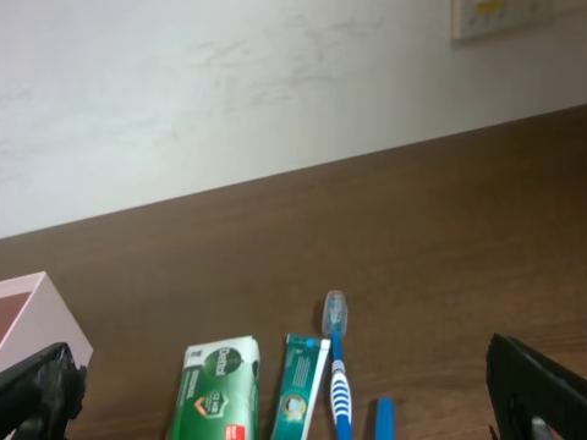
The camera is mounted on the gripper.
[request] Point column 308, row 268 — depth? Measure in millimeters. Number only.
[reply] 407
[request] what depth is point column 228, row 248 at
Measure in millimeters. Number only.
[reply] 463
[request] I'd like the distance from the camera to point column 242, row 407. Measure in millimeters. Number only.
[reply] 246
[request] I want the one farther from the camera, point column 206, row 348 or point column 212, row 80.
[reply] point column 212, row 80
[request] How far into the scene is point column 487, row 417, counting from the camera? Measure in millimeters. Number only.
[reply] 89
[request] depth from camera for point column 100, row 93
Measure in millimeters. Number only.
[reply] 533
[request] If you measured straight from point column 487, row 417 to point column 228, row 248 with a ruler, what would you get? Measure in millimeters. Number only.
[reply] 393
